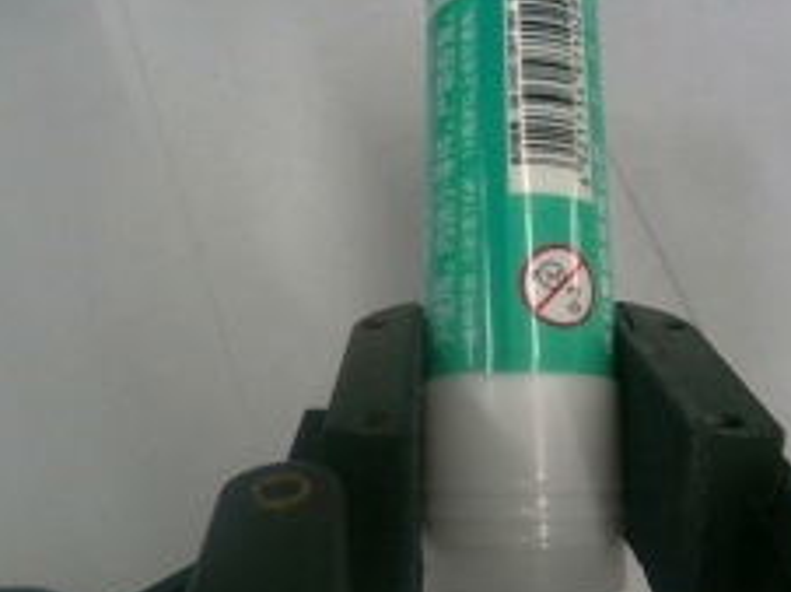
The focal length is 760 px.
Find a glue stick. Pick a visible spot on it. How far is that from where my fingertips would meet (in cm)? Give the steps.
Where the fingertips would meet: pixel (510, 369), depth: about 11.2 cm
Glue stick: pixel (519, 387), depth: about 7.6 cm
Ahead = object depth - fingertip depth = 7.6 - 11.2 = -3.6 cm
Right of the fingertips: about -0.2 cm
Down from the fingertips: about 0.0 cm
Distance = sqrt(ahead^2 + right^2 + down^2) = sqrt((-3.6)^2 + (-0.2)^2 + 0.0^2) = 3.6 cm
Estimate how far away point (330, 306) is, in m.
0.160
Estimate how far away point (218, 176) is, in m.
0.170
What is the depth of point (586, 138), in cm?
8.5
